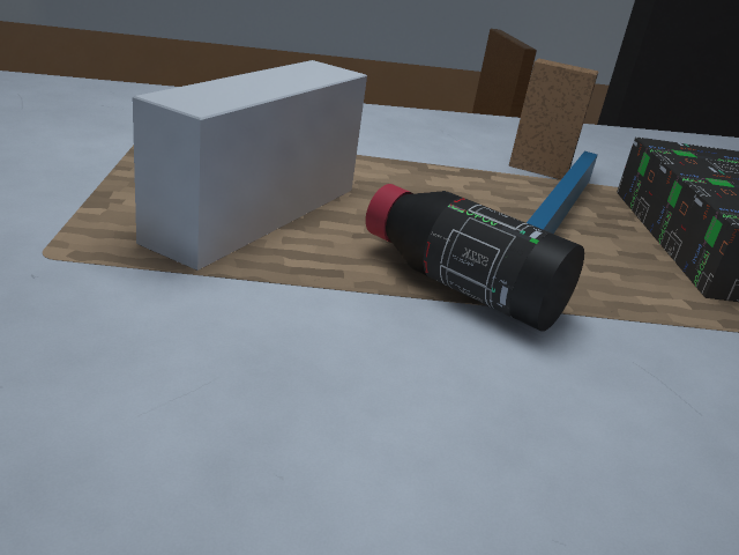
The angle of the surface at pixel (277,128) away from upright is 0°.
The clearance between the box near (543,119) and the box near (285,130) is 16.0 centimeters.
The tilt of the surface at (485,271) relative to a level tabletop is 81°.
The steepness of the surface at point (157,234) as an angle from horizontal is 90°.
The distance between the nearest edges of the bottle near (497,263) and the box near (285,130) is 5.0 centimeters.
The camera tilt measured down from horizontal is 29°.
